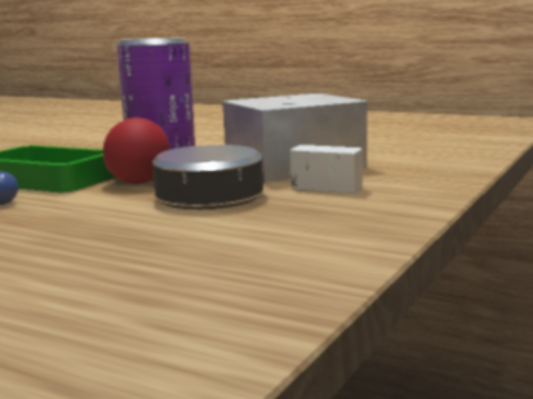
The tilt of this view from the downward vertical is 75°.
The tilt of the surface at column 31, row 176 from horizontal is 90°.
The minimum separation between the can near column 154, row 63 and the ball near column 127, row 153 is 0.2 inches.
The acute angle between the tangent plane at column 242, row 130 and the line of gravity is 0°.
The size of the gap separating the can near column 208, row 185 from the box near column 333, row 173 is 0.9 inches.
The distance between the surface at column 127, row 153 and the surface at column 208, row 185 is 4.0 inches.
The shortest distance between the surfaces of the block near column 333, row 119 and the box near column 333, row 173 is 0.8 inches.
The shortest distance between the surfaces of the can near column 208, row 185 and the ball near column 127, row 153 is 0.7 inches.
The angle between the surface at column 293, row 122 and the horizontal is 90°.
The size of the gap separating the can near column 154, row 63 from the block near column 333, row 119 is 1.1 inches.
